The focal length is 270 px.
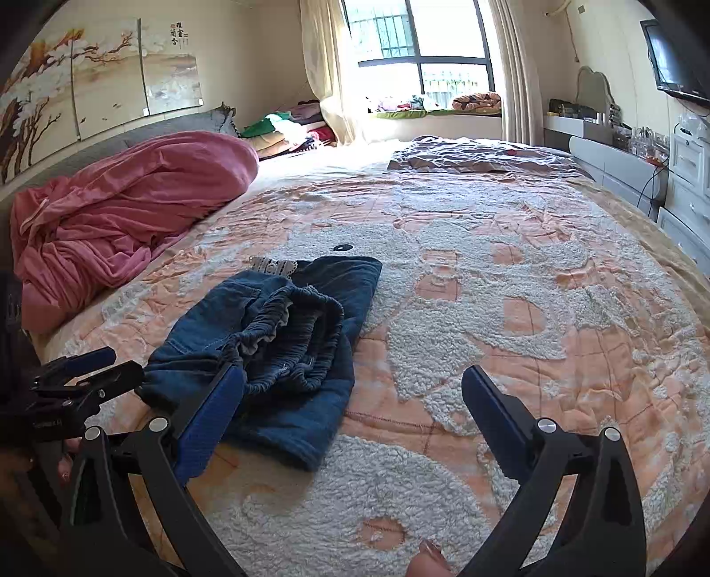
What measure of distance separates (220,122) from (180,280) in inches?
80.80

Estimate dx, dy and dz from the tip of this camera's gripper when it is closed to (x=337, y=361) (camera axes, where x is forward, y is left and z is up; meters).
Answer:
(0.076, 0.013, -0.017)

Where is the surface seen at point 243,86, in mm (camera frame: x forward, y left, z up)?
(2021, 1115, 2092)

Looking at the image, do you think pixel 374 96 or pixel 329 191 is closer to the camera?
pixel 329 191

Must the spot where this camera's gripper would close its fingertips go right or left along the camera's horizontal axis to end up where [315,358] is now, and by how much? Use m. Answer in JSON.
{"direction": "left", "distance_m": 0.030}

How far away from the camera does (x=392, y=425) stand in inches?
6.59

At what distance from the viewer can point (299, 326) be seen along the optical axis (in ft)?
0.685

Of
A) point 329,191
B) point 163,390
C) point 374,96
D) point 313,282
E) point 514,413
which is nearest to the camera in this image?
point 514,413

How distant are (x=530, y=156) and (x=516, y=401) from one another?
1.164 metres

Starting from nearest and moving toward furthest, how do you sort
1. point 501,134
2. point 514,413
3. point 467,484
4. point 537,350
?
point 514,413 → point 467,484 → point 537,350 → point 501,134

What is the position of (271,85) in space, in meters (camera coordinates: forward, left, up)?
(2.285, 0.905, 2.291)

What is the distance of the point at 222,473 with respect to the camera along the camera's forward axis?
14.4 centimetres

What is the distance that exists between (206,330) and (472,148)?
3.840ft

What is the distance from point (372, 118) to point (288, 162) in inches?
61.93

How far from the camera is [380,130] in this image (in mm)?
2477

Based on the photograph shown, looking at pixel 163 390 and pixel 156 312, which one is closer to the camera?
pixel 163 390

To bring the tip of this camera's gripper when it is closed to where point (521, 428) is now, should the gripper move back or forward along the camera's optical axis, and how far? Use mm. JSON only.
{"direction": "back", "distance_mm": 65}

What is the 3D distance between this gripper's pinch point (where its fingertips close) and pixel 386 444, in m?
0.071

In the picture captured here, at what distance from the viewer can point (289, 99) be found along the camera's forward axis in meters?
2.358

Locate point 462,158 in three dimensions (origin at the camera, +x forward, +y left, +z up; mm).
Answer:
(815, -382, 466)

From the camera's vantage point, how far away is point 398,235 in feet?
1.319

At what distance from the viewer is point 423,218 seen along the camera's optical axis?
45.0 cm

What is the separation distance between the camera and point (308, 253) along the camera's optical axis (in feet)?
1.340

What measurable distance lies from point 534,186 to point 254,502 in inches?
30.08

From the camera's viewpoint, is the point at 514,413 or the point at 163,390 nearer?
the point at 514,413

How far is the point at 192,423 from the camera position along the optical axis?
68 millimetres

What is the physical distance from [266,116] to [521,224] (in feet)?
7.166
